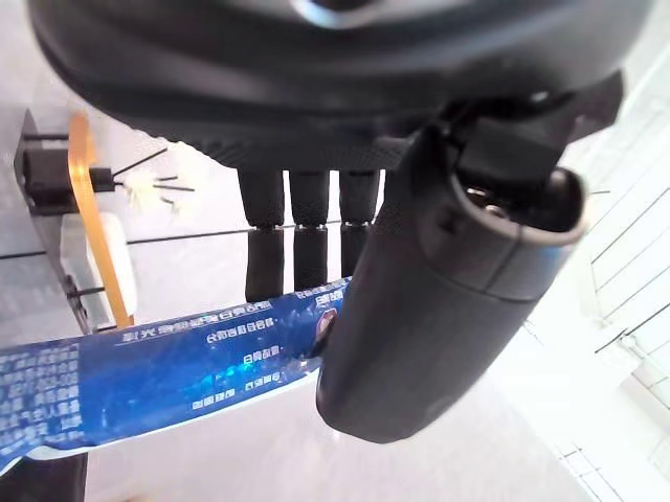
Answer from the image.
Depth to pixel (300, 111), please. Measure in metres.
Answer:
0.047 metres
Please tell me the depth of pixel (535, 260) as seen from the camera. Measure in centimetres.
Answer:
5.0 centimetres
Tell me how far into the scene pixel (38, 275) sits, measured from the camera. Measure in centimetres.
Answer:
44.0 centimetres
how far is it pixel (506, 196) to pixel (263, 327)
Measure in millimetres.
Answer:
92 millimetres
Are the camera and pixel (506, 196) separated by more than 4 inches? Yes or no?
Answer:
no
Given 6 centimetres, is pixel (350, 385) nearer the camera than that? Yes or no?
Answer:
no
